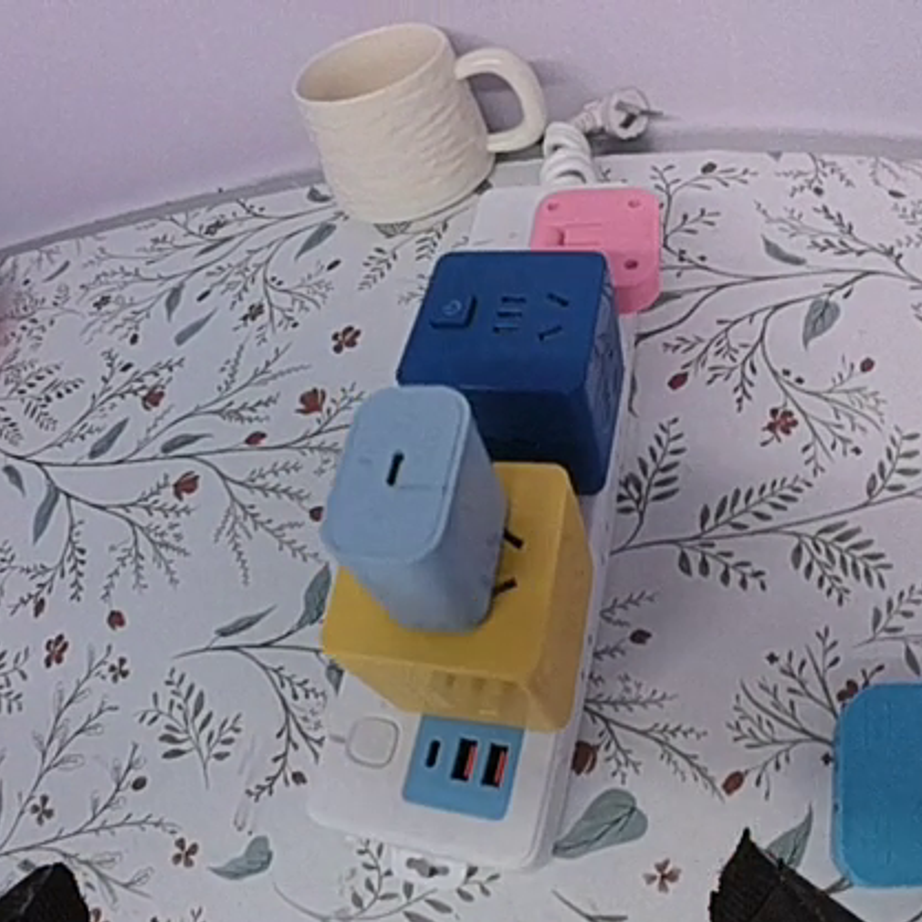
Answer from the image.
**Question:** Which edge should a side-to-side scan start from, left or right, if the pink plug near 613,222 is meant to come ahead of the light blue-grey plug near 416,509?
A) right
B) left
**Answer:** A

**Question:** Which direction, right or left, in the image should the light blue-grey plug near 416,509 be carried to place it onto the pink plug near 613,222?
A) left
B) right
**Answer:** B

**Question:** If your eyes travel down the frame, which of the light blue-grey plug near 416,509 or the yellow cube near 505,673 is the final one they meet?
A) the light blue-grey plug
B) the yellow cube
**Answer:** B

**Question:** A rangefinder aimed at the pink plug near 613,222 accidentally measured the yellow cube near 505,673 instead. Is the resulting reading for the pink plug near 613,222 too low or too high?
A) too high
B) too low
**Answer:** B

